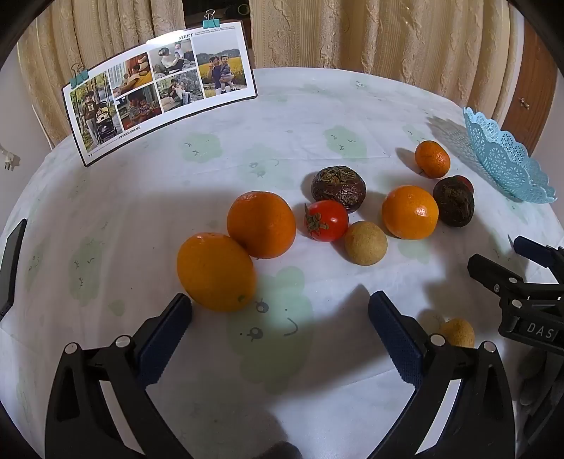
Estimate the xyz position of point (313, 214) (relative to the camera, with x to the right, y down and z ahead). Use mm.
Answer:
(19, -11, 123)

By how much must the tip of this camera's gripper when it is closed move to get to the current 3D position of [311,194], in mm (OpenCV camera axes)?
(24, -64, 30)

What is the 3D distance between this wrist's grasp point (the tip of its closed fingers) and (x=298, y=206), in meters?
0.06

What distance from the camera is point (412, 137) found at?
22.6 cm

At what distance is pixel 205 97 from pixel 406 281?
33.1 cm

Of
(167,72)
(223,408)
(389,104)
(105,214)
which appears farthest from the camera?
(389,104)

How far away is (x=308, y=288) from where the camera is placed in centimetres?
11.7

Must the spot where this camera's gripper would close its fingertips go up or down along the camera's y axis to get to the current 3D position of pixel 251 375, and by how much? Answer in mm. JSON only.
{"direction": "down", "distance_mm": 36}

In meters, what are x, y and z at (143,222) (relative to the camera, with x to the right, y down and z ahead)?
(-0.109, -0.009, 0.149)

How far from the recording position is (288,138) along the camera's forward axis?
21.0 centimetres

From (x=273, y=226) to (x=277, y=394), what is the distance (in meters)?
0.08

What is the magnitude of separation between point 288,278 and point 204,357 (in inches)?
2.53

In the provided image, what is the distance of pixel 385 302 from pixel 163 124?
333 mm

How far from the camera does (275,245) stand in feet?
0.35

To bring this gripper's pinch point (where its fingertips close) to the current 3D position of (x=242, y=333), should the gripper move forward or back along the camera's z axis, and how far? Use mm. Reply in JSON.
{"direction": "back", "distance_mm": 27}

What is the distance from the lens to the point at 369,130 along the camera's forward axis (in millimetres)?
226

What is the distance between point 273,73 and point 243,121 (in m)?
0.19

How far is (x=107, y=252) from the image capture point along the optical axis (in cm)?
13.2

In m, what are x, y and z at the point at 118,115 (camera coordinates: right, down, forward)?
(-0.229, -0.168, 0.209)

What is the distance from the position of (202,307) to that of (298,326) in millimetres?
54

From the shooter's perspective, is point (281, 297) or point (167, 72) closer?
point (281, 297)

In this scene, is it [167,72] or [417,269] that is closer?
[417,269]

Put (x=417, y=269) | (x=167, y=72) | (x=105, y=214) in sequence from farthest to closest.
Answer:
(x=167, y=72) > (x=105, y=214) > (x=417, y=269)

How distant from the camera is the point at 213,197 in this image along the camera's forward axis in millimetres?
161

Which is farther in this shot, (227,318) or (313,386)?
(227,318)

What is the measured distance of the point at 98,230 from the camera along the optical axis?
14.6 cm

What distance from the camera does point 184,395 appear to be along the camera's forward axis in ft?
0.27
